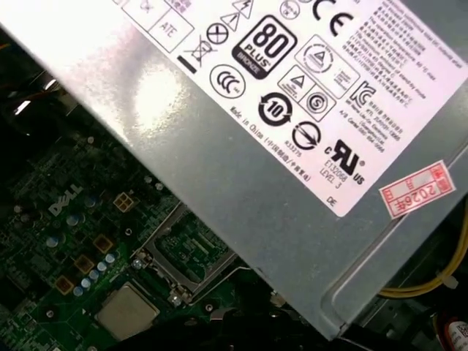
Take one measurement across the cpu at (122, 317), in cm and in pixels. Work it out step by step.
Physical size ≈ 3.3 cm
Edges: (109, 331), (144, 296)
Size in the image = √((144 - 109)² + (331 - 296)²) = 49 px
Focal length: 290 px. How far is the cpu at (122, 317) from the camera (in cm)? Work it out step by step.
Distance from the camera = focal length · physical size / size in the image = 290 · 3.3 / 49 = 19.5 cm
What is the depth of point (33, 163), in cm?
19.5
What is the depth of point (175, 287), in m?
0.194
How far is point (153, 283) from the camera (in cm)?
19.4
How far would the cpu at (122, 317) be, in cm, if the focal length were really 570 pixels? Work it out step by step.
Distance from the camera = focal length · physical size / size in the image = 570 · 3.3 / 49 = 38.4 cm
